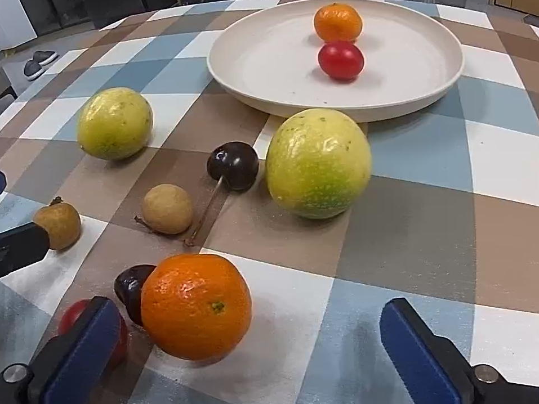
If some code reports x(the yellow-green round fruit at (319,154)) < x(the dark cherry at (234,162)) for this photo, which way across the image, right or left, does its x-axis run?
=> left
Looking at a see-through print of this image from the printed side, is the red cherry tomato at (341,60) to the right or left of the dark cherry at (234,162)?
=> right
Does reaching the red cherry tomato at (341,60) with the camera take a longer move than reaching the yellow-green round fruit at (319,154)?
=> yes
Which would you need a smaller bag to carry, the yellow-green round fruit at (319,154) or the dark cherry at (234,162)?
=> the dark cherry
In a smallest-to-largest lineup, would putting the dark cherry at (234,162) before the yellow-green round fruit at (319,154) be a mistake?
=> no
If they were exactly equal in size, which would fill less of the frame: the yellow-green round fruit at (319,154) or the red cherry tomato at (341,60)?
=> the red cherry tomato
